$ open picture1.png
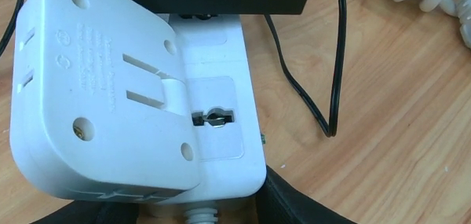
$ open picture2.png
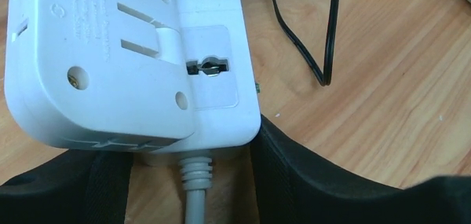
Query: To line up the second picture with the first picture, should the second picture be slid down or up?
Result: down
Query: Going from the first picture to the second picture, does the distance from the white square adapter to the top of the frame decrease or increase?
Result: decrease
